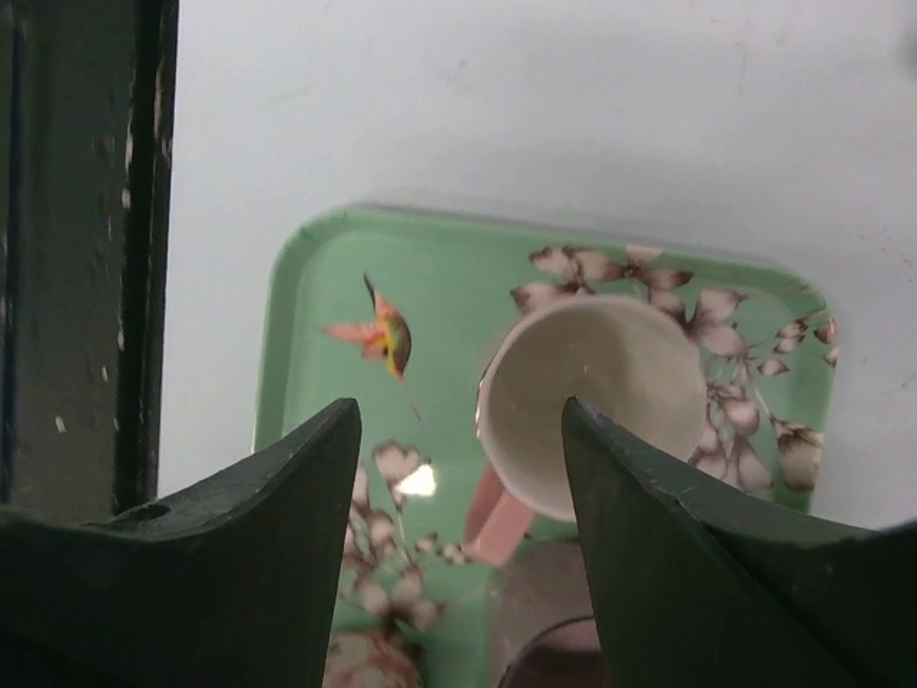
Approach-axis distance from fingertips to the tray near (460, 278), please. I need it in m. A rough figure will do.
Approximately 0.14 m
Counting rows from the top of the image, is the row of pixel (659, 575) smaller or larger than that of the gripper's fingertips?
Larger
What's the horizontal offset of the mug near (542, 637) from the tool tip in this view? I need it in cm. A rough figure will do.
3 cm to the right
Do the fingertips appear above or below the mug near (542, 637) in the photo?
Above
